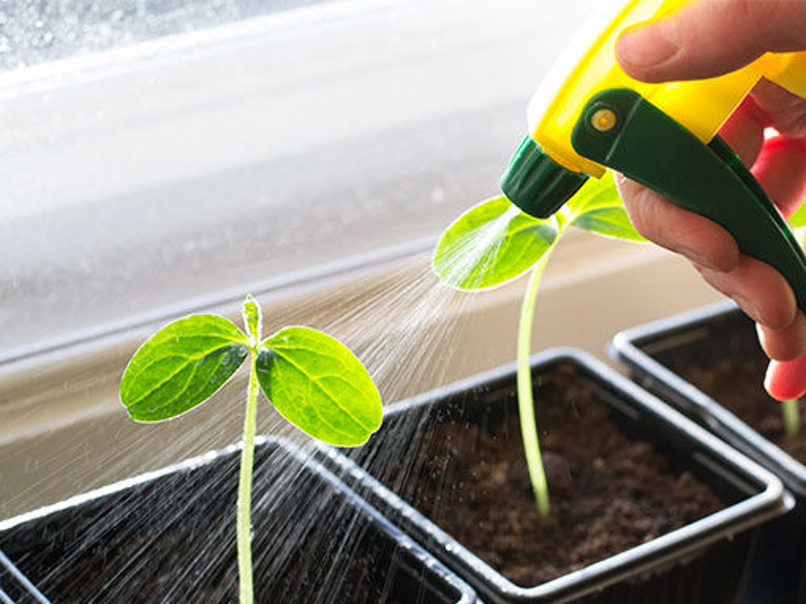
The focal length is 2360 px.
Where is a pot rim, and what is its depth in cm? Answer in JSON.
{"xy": [612, 563], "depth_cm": 56.9}
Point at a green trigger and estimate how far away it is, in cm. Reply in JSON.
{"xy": [696, 184], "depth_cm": 49.3}
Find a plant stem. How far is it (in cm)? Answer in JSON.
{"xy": [244, 516], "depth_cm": 54.5}
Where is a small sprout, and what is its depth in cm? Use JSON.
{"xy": [285, 383], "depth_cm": 52.8}
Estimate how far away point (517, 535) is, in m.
0.61
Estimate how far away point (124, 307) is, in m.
0.63
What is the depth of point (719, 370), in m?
0.71
